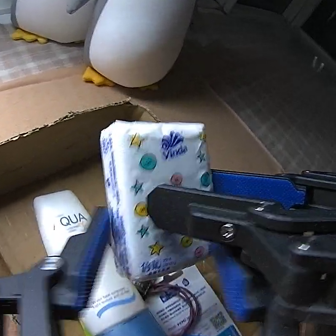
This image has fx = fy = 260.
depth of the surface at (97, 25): 248 millimetres
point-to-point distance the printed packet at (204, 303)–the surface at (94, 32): 296 millimetres
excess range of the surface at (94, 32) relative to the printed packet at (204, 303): 57 millimetres
